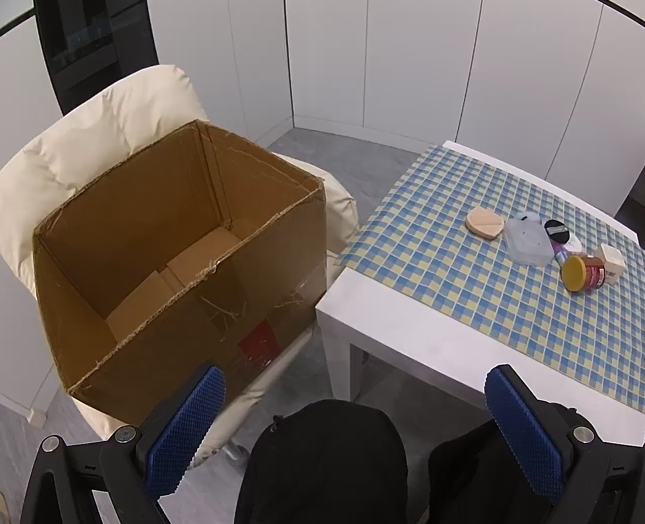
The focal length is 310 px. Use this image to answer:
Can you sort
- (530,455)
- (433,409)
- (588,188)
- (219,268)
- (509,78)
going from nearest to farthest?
(530,455), (219,268), (433,409), (509,78), (588,188)

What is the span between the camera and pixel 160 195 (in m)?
0.430

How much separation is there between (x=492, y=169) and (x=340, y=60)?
105.3 cm

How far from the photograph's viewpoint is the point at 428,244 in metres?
0.458

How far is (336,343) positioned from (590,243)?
1.726 ft

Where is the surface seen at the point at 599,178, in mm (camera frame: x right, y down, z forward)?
(1234, -408, 967)

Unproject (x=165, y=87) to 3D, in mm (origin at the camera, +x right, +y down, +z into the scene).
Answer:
(-322, -349, 503)

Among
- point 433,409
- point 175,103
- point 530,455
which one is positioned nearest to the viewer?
point 530,455

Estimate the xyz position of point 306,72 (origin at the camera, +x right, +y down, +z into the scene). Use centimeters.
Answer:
(-10.5, -96.6, 139.2)

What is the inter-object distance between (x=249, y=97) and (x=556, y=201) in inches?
50.87

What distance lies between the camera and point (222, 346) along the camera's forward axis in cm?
28.7

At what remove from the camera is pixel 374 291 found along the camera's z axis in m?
0.412

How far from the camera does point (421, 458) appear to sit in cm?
63.6

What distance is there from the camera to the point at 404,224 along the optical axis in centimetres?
48.9

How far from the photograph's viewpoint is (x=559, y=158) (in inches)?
41.00

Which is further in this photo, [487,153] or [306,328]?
[487,153]

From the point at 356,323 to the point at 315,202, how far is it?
0.555 feet

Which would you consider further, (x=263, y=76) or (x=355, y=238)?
(x=263, y=76)

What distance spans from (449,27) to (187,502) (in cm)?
181.6

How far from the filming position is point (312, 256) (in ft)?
1.114

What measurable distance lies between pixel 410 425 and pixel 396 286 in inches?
19.26

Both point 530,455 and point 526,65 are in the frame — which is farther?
point 526,65

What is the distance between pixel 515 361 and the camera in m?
0.328
